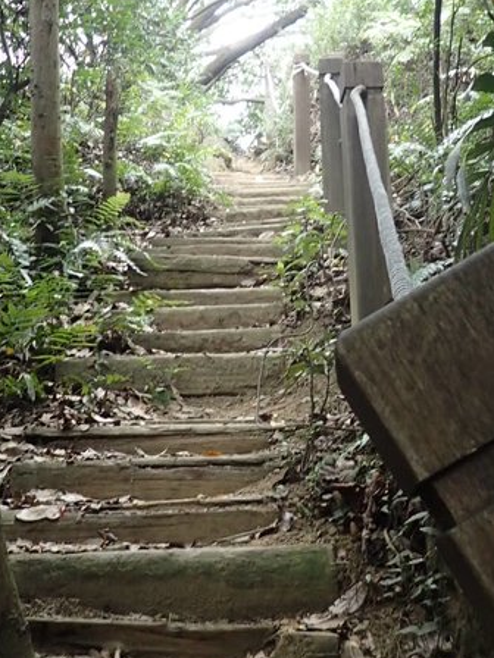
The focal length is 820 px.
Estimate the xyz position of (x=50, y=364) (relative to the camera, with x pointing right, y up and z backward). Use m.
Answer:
(-0.92, -0.16, -3.88)

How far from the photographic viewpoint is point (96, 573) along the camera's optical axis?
2554mm

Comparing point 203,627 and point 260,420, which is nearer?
point 203,627

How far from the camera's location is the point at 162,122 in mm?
8191

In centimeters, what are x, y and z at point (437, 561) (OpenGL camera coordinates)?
(49, -59, -231)

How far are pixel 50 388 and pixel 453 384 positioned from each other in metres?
3.14

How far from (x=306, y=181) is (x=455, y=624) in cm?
698

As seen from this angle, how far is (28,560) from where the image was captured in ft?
8.38

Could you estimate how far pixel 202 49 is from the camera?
13.7m

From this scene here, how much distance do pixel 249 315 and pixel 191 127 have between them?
4.92 m

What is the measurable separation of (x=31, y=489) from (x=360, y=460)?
1.20 meters

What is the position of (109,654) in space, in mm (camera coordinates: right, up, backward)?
(-382, -873, -2392)

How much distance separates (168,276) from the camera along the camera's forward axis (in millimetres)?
5218

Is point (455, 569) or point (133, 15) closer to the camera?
point (455, 569)

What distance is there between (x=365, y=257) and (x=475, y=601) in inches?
78.0

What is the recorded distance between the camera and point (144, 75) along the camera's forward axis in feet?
26.0

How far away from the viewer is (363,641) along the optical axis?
2270 millimetres

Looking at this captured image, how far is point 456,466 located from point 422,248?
297 centimetres

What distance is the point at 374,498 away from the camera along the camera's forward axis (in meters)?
2.61

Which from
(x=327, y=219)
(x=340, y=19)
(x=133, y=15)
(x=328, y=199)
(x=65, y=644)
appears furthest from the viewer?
(x=340, y=19)

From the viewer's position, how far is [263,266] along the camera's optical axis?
5.37m

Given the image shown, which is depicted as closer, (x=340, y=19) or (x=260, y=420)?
(x=260, y=420)

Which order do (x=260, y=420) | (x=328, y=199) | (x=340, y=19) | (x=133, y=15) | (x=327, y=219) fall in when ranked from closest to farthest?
1. (x=260, y=420)
2. (x=328, y=199)
3. (x=327, y=219)
4. (x=133, y=15)
5. (x=340, y=19)
